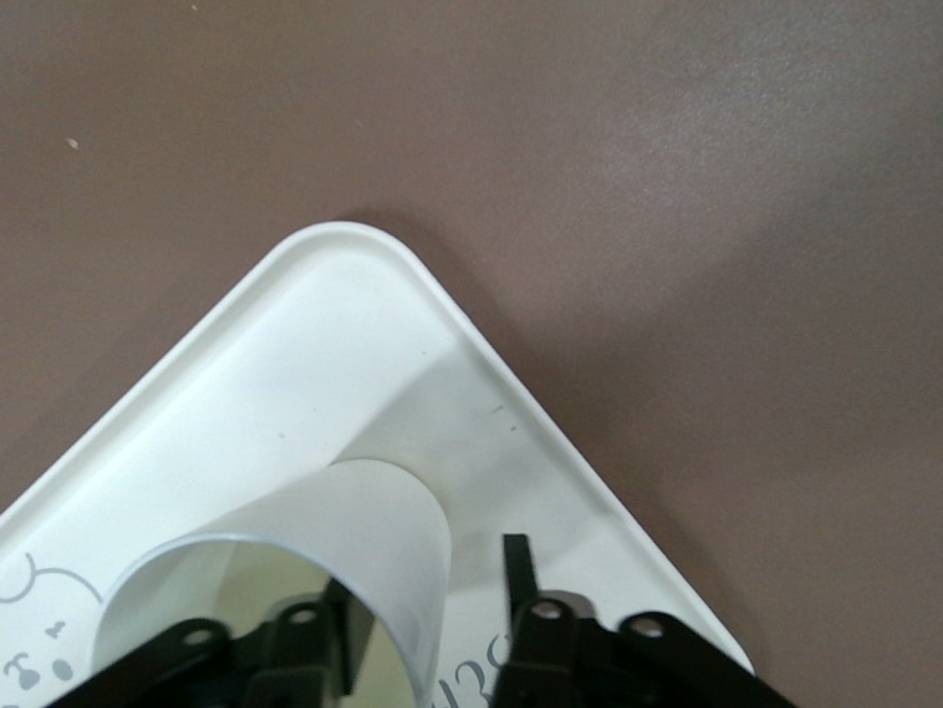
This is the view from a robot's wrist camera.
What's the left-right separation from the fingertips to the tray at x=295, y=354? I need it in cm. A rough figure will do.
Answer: Left by 5 centimeters
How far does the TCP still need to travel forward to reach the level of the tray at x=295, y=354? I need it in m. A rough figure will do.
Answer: 0.04 meters
